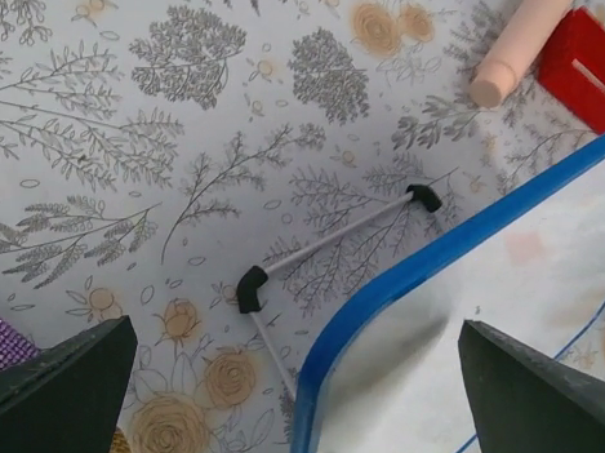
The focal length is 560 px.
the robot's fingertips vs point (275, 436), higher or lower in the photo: Higher
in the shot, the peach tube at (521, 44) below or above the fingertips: Above
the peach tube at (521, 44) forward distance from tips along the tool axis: 11.9 in
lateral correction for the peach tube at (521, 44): Right
